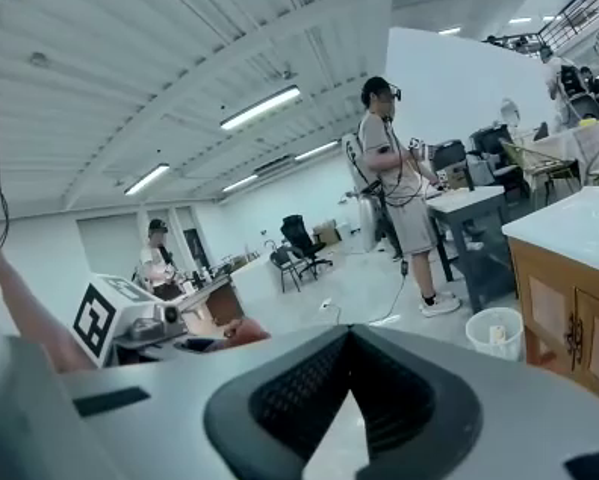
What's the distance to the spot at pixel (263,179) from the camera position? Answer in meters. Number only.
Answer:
4.69
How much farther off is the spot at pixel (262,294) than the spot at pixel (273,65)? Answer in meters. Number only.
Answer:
1.42
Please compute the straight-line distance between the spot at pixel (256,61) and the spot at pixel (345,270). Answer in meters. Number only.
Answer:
3.10
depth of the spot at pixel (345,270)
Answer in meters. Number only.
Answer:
3.50
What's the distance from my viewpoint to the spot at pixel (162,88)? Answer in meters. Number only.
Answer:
2.17
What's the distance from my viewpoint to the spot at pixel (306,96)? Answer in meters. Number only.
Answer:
3.50
